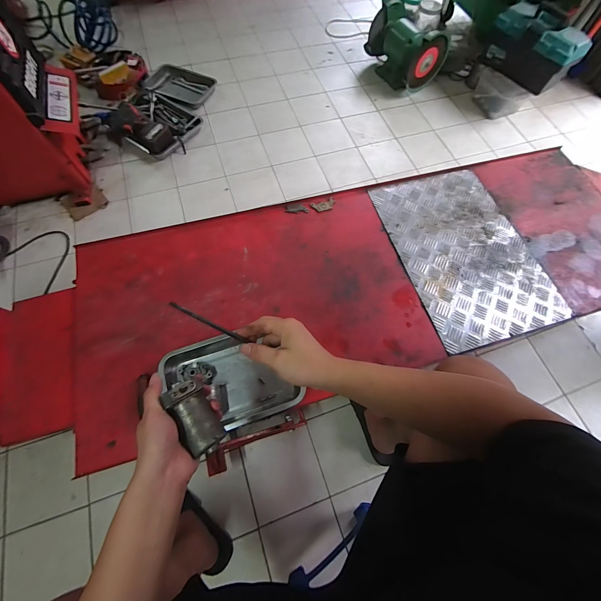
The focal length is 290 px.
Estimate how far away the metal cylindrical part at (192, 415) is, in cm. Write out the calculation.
Edges: (176, 383), (211, 451)
True size ≈ 10.0 cm
Size in the image = √((211 - 176)² + (451 - 383)²) = 76 px
Depth = focal length · true size / size in the image = 290 · 10.0 / 76 = 38.2 cm
